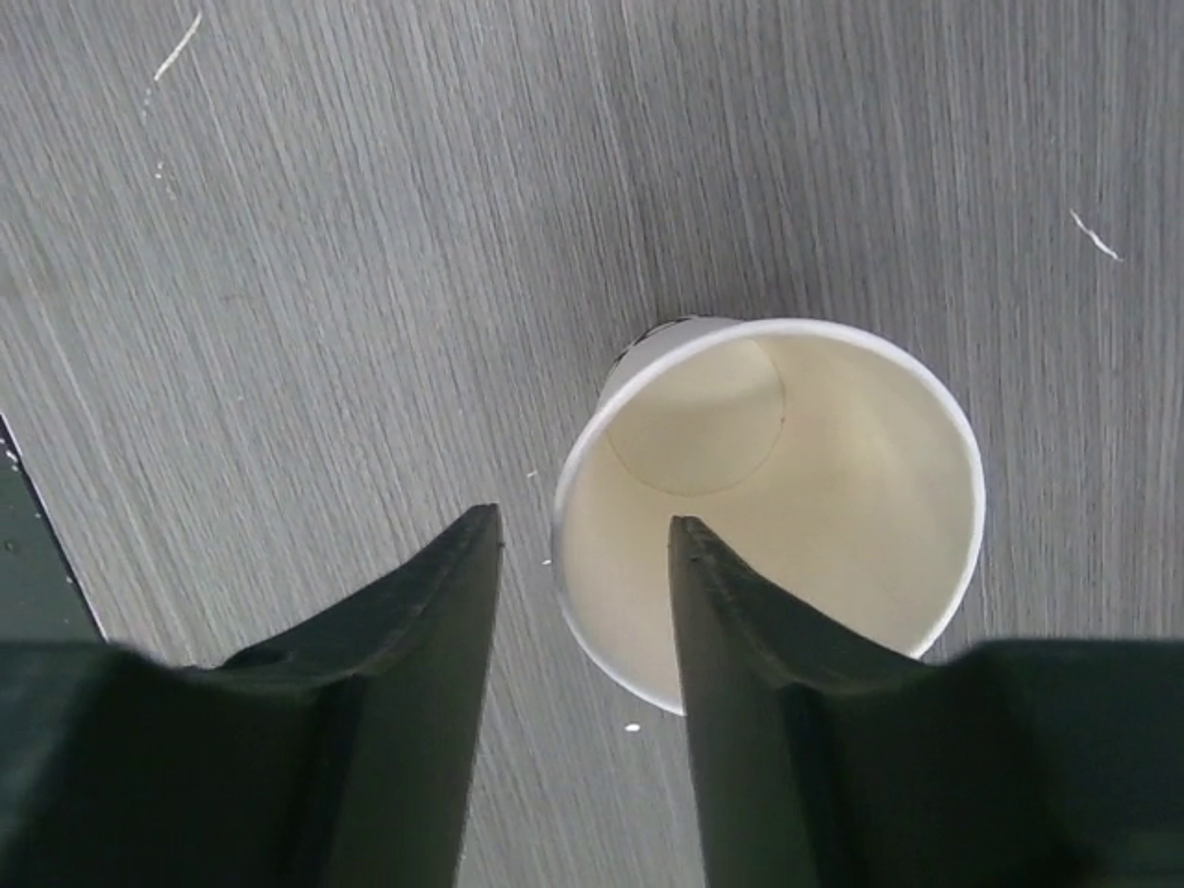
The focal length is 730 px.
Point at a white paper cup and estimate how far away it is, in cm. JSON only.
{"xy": [696, 406], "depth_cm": 24.9}
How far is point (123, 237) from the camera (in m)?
0.229
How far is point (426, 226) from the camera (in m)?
0.230
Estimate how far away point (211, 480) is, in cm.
25.4
